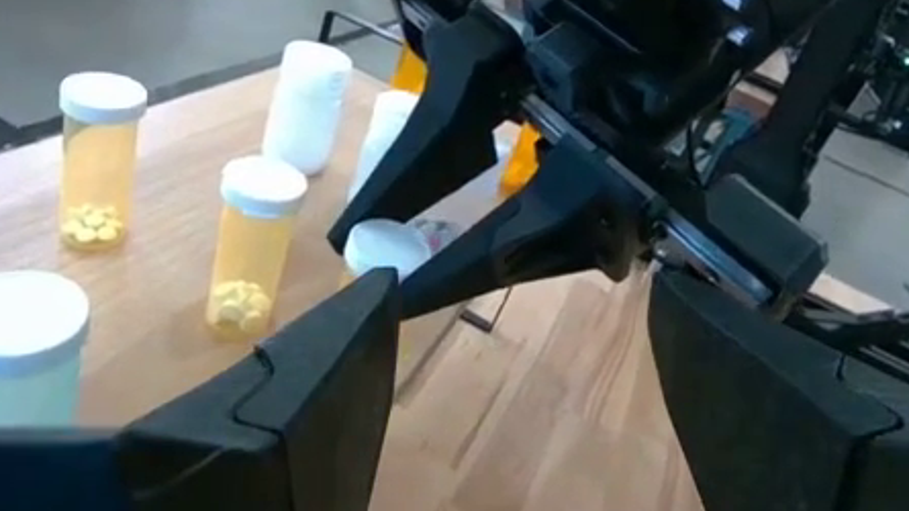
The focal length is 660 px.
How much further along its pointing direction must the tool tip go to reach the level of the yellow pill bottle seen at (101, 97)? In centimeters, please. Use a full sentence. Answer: Along the tool axis, the yellow pill bottle seen at (101, 97) sits beyond the tool tip by 12.3 cm.
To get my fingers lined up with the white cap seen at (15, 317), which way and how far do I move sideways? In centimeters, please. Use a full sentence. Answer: The horizontal offset in the image from the tool tip to the white cap seen at (15, 317) is 10.7 cm left.
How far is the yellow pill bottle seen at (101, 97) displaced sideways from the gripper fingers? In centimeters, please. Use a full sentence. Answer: The off-center distance of the yellow pill bottle seen at (101, 97) from the gripper centerline is 13.8 cm left.
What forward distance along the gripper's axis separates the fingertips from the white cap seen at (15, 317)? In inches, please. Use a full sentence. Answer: Along the gripper's pointing direction, the white cap seen at (15, 317) lies ahead of the fingertips by 0.9 in.
